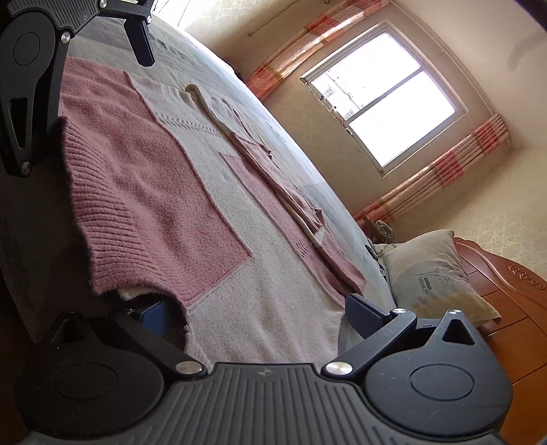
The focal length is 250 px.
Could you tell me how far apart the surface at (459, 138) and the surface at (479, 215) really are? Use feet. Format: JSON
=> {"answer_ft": 3.5}
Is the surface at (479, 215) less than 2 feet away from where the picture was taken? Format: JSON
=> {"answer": false}
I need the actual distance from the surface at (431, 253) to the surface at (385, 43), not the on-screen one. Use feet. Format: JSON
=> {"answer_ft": 8.8}
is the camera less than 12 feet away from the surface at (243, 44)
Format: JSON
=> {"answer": true}
